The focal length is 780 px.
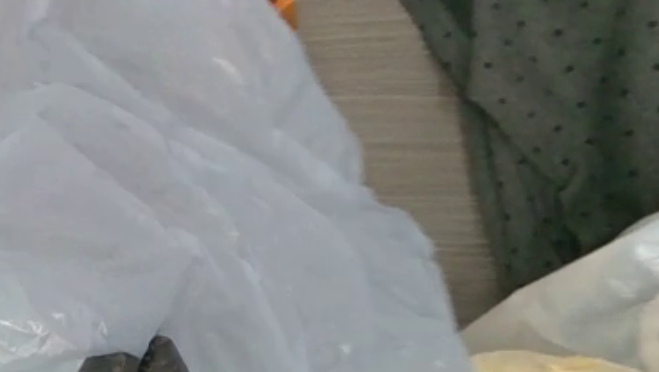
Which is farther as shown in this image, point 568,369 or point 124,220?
point 568,369

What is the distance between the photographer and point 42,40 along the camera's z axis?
17.8 cm

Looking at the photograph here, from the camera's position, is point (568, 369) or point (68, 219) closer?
point (68, 219)

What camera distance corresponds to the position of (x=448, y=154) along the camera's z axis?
0.541 metres

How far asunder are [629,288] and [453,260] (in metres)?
0.145

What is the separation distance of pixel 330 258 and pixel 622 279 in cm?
23.1

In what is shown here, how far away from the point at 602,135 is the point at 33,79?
408mm

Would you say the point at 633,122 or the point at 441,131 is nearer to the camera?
the point at 633,122

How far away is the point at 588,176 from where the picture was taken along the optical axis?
514 millimetres

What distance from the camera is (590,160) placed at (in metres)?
0.520

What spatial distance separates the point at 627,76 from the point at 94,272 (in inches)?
16.10

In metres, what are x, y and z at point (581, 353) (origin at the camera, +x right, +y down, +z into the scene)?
(0.114, 0.079, 0.389)

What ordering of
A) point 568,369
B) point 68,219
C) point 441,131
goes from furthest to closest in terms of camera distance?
point 441,131, point 568,369, point 68,219

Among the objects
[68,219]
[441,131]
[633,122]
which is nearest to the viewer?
[68,219]

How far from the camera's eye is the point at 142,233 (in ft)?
0.526

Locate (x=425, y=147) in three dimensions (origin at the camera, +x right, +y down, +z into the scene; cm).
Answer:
(5.9, -2.4, 54.2)

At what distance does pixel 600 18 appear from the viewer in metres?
0.509

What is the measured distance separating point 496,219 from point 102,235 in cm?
38.3

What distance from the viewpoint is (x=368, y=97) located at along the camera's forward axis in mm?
551

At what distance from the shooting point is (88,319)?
0.145m

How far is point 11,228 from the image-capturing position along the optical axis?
150 mm

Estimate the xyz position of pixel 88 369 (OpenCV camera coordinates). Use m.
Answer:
(-0.037, 0.028, 0.113)
